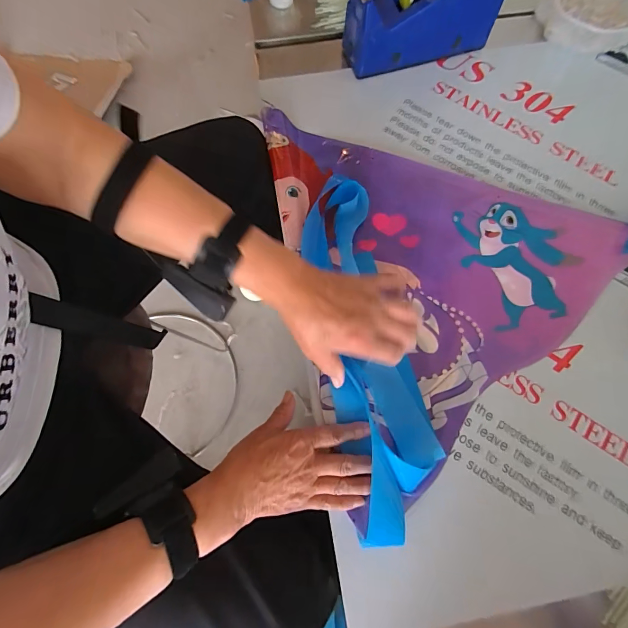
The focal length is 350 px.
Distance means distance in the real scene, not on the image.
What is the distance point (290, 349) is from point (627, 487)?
622 millimetres

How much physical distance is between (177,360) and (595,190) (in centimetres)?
85.0

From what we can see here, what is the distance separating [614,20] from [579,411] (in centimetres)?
57.2

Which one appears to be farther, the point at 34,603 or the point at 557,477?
the point at 557,477

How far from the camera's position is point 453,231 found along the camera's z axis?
43.1cm

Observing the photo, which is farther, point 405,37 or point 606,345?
point 405,37

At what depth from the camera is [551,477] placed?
37.7 cm

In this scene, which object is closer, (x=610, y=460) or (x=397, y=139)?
(x=610, y=460)

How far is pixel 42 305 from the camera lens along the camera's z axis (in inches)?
12.31

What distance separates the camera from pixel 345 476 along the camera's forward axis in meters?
0.37

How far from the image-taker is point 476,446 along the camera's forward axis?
1.269ft

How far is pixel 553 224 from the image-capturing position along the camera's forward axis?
1.403ft

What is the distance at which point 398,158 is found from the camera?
0.45m

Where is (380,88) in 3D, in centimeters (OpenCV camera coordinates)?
(9.6, -32.4, 48.3)

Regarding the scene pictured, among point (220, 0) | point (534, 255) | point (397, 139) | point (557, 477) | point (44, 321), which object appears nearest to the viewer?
point (44, 321)

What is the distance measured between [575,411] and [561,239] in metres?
0.20

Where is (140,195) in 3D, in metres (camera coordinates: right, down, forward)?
(-0.137, -0.094, 0.277)

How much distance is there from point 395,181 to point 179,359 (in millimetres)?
652

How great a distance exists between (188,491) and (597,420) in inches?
16.88

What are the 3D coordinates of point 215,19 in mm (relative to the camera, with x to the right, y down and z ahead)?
(-329, -991, 1133)

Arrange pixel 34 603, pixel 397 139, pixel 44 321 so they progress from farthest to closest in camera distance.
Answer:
pixel 397 139, pixel 44 321, pixel 34 603

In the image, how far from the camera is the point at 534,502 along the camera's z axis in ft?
1.22

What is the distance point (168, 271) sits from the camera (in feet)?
1.09
